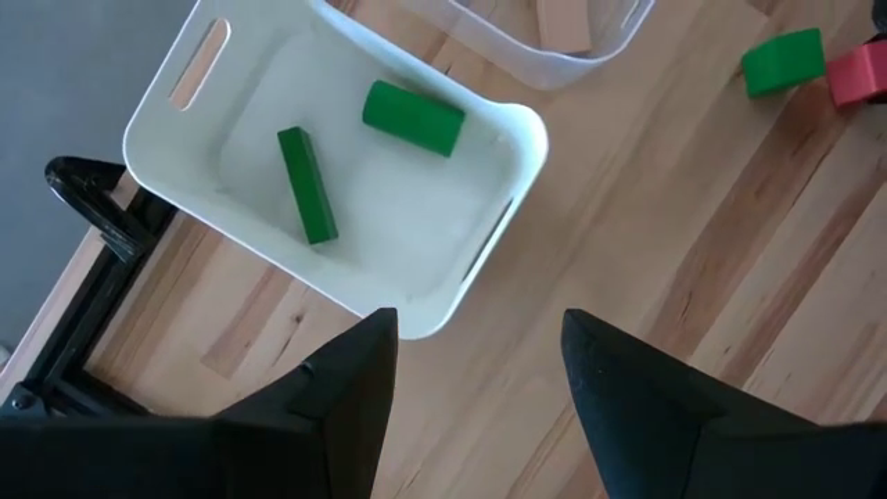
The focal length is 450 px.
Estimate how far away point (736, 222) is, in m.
0.315
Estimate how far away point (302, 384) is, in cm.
6.7
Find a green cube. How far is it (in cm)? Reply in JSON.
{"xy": [786, 63], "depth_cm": 28.2}
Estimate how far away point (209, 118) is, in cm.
28.6
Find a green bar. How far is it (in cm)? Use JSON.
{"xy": [306, 180], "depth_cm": 28.6}
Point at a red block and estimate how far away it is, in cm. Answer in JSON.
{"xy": [854, 71], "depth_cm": 29.4}
